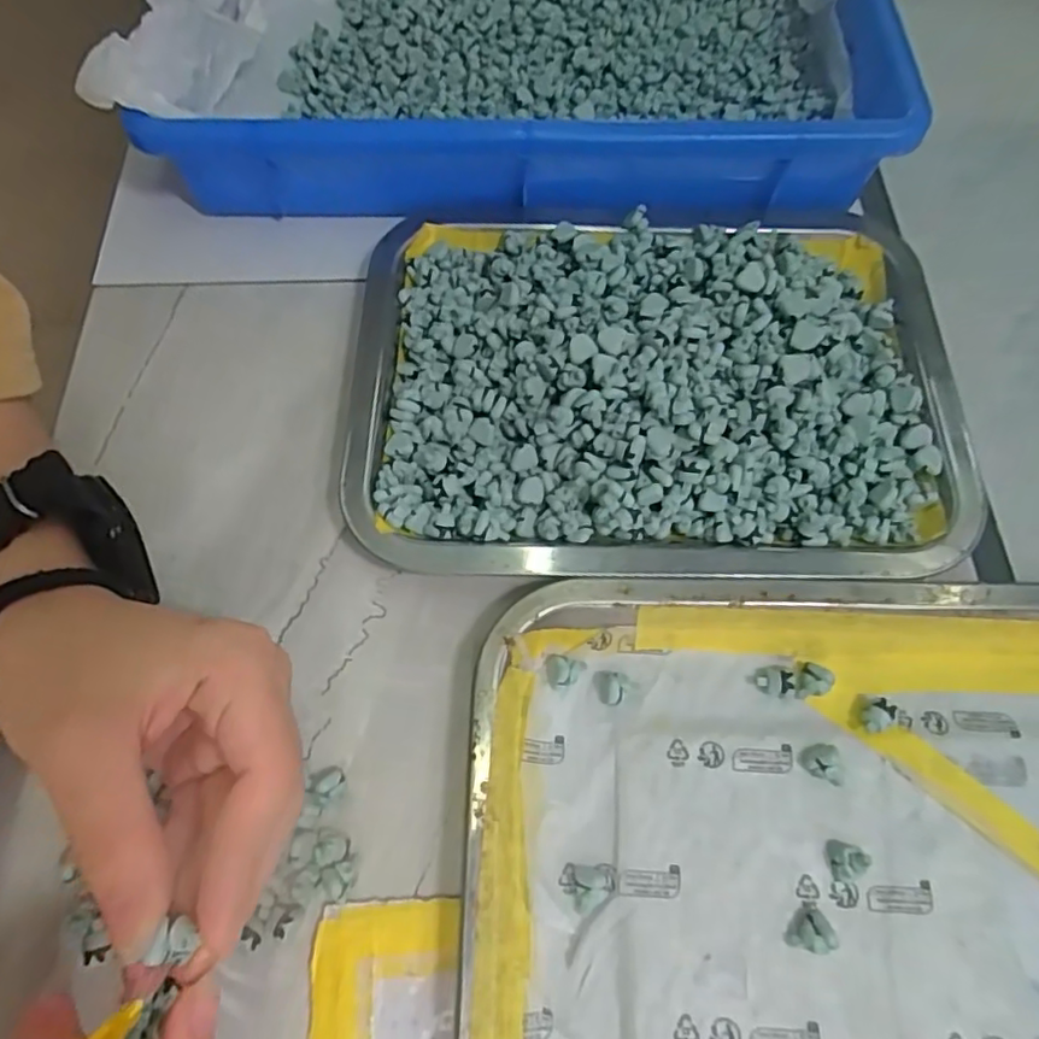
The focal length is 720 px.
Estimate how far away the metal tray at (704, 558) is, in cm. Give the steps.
Opposite edges: (346, 411), (964, 411)
Real size ≈ 27.5 cm
Size in the image = 964 - 346 = 618 px
Distance = focal length * real size / size in the image = 720 * 27.5 / 618 = 32.0 cm
